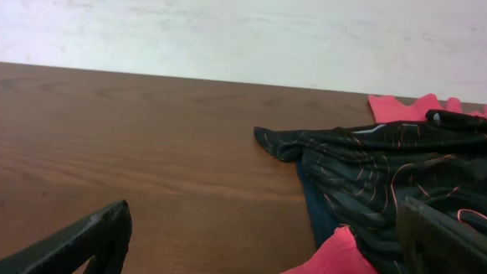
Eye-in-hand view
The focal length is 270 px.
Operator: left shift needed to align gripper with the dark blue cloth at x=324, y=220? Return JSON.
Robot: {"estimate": false}
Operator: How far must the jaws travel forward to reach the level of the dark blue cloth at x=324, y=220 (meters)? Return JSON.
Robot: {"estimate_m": 0.153}
